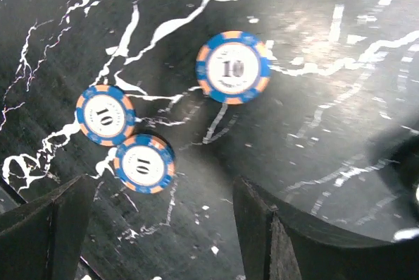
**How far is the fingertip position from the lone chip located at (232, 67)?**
3.0 inches

